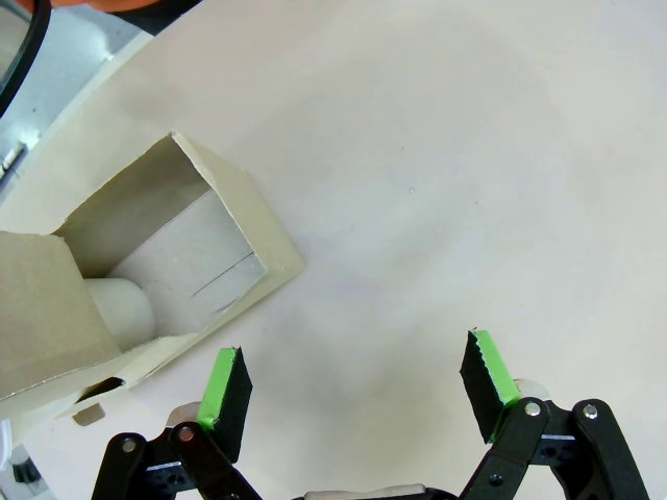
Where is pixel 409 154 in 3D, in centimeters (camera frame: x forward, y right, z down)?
(23.6, 4.9, -6.5)

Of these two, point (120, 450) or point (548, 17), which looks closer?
point (120, 450)

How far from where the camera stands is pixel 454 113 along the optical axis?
23.3 centimetres

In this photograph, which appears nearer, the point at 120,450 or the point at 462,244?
the point at 120,450

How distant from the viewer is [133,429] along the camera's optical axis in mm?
252

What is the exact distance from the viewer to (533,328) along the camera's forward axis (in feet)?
0.719

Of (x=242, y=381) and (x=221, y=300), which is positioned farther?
(x=221, y=300)

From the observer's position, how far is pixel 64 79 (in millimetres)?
1346

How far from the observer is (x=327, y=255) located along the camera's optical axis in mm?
239

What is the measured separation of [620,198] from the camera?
0.214m

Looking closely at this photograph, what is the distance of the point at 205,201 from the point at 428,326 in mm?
171

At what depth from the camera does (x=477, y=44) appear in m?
0.234

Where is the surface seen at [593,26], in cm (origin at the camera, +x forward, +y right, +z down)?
(22.1, 22.0, -19.4)

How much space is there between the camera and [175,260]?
252mm

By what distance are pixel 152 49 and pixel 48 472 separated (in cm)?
43.1

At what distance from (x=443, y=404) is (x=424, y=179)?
14.6cm

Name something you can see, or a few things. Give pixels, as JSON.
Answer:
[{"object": "brown cardboard carrier", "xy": [224, 224]}]

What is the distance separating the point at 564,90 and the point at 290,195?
0.216 m
